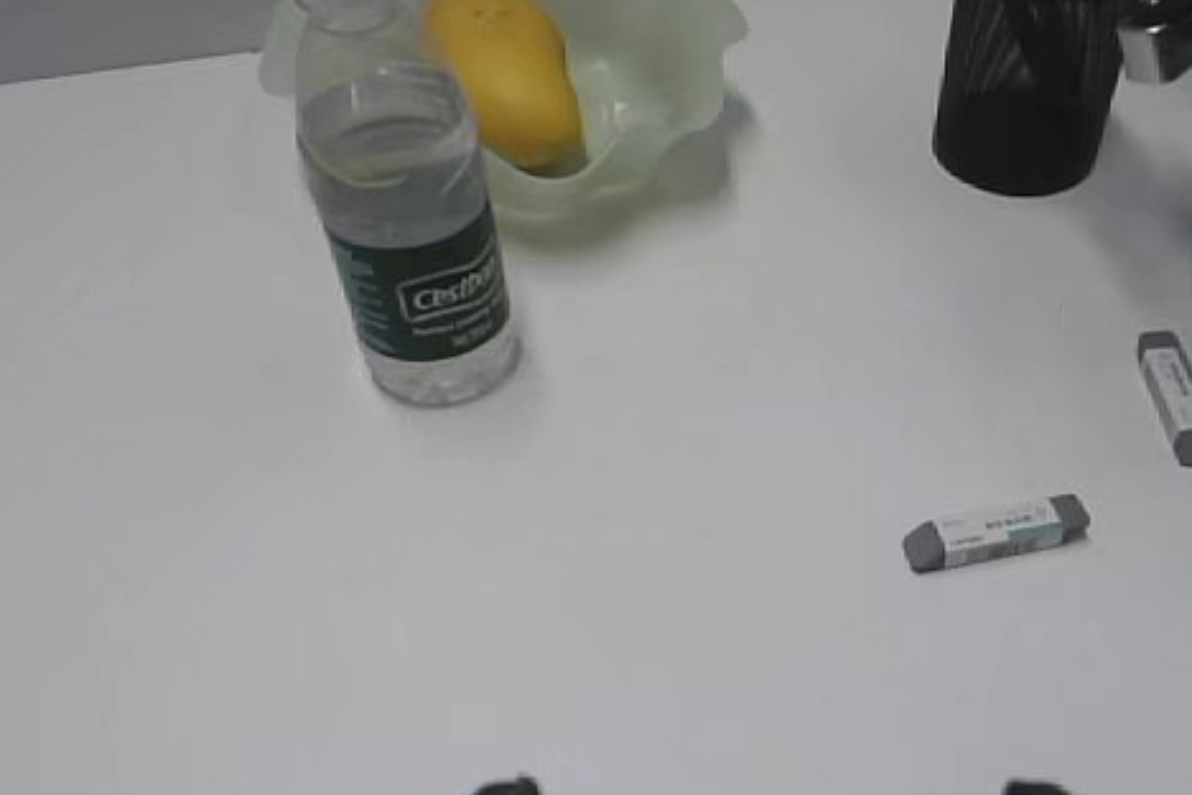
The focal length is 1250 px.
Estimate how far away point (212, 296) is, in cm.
52.2
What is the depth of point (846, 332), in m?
0.52
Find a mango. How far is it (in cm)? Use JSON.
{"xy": [497, 39], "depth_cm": 55.8}
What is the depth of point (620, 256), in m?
0.55
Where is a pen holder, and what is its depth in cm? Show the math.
Pixel: (1030, 72)
Opposite edges: (945, 61), (1113, 88)
Size in pixels = sqrt((1113 - 945)^2 + (88 - 61)^2) = 170 px
True size: about 7.4 cm
Depth = focal length * true size / size in pixels = 1250 * 7.4 / 170 = 54.4 cm
